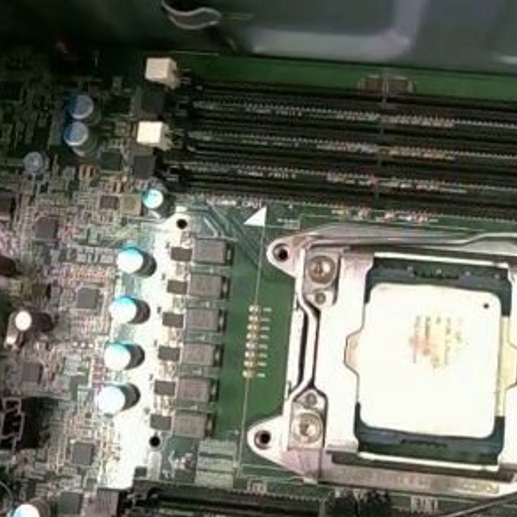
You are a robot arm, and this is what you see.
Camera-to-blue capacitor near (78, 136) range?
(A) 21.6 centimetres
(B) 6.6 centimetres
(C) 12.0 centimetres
A
